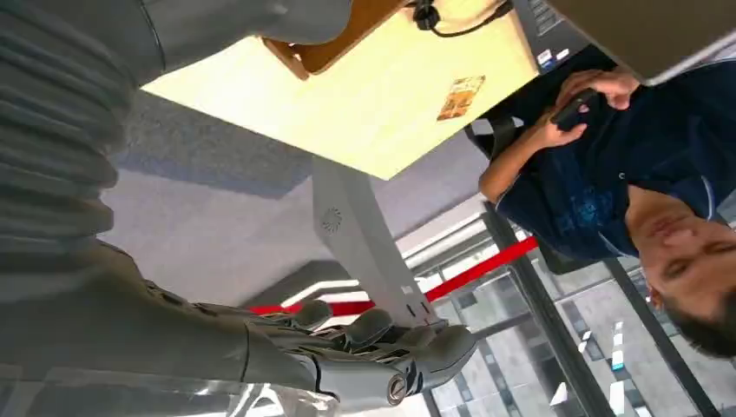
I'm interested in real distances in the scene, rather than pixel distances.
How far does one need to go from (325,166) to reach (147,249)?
126.2 cm

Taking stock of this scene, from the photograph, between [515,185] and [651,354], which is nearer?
[515,185]

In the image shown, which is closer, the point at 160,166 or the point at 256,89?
the point at 256,89

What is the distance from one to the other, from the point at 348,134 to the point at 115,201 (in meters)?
1.557

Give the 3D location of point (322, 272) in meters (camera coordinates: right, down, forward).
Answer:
(-0.368, 0.485, 2.985)

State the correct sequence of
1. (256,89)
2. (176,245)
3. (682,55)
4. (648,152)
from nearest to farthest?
1. (682,55)
2. (256,89)
3. (648,152)
4. (176,245)

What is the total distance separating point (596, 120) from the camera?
715 millimetres

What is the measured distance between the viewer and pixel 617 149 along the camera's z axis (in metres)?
0.693

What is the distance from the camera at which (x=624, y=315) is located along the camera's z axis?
287.3cm

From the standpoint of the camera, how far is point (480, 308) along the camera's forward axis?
3.170 m

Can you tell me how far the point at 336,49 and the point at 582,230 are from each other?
2.296 feet

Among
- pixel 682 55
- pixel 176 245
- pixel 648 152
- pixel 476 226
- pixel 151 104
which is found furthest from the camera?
pixel 476 226

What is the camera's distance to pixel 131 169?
4.935 ft

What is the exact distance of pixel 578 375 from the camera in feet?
9.430

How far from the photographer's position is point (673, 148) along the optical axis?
0.635 m

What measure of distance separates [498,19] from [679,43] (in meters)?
0.275

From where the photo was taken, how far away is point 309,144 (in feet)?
1.655

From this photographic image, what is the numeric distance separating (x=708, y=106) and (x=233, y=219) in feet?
6.498

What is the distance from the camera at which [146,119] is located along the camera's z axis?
4.306ft

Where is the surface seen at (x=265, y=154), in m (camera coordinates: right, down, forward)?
(-0.462, -0.254, 1.671)

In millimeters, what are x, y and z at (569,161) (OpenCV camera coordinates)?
(397, -99, 738)

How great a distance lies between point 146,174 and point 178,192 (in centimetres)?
18.9

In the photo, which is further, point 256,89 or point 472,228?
point 472,228
